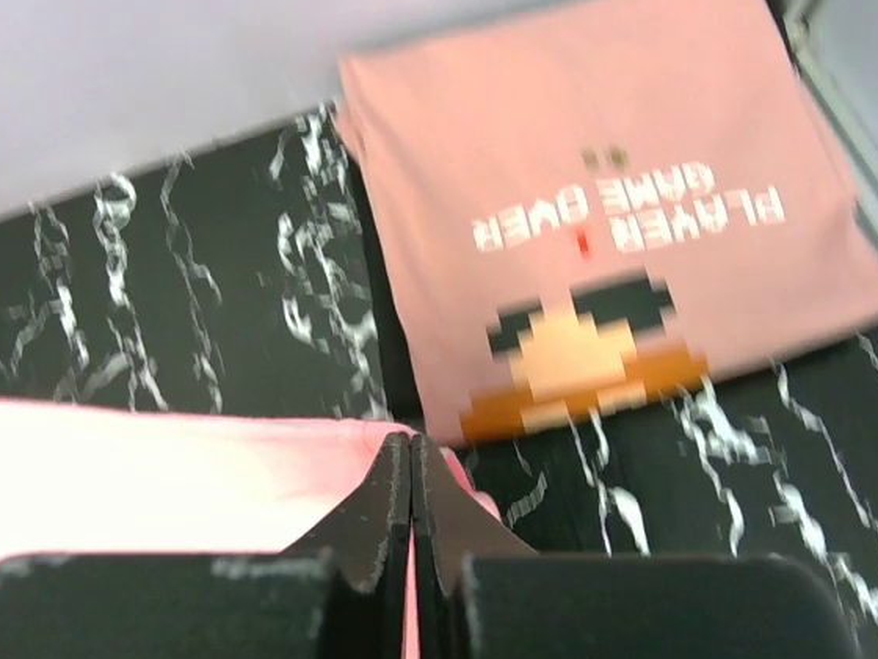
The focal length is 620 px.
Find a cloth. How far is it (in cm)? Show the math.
Location: (610, 179)
Edge pixels: (386, 263), (830, 132)
Size in pixels = sqrt((830 - 386)^2 + (263 - 132)^2) = 463 px
Physical size ≈ 22.0 cm
Distance from the camera = focal length * physical size / size in pixels = 620 * 22.0 / 463 = 29.5 cm
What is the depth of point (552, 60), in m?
0.318
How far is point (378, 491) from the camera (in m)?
0.107
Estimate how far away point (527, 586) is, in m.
0.033
